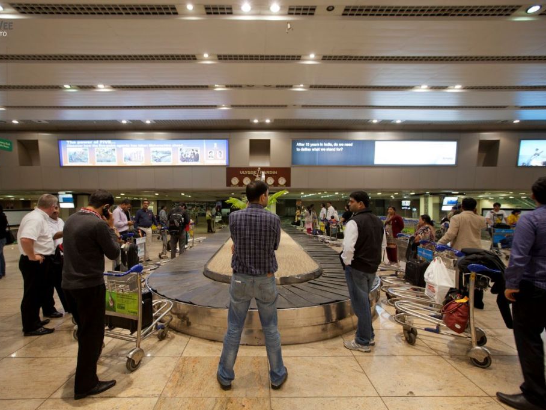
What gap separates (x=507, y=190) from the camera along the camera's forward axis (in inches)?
554

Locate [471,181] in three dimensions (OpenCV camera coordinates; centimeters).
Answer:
(1071, -128, 1356)

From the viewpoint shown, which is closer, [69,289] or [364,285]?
[69,289]

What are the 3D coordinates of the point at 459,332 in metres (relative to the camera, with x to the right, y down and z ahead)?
(2.05, 1.41, 2.77)

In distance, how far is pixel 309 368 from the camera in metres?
2.53

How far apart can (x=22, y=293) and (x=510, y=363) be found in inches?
311

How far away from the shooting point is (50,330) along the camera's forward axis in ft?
10.4

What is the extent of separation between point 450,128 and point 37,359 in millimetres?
17057

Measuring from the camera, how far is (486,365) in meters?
2.58

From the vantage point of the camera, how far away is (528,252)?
2.02m

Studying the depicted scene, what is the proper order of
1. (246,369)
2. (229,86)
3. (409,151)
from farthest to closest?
(409,151) > (229,86) > (246,369)

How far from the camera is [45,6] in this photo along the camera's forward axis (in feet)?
14.5

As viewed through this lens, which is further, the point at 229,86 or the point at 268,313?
the point at 229,86

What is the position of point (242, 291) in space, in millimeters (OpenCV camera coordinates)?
(-262, 739, 2069)

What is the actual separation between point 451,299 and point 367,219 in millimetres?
1512

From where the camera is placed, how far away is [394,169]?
527 inches

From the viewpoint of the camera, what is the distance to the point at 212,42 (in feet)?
18.3

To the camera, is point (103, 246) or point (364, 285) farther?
point (364, 285)

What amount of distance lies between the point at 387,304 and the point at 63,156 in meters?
16.0

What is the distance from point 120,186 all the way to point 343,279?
1284 cm

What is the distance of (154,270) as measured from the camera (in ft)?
19.5

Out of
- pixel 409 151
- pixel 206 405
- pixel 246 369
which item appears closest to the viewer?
pixel 206 405

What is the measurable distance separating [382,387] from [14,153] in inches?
725
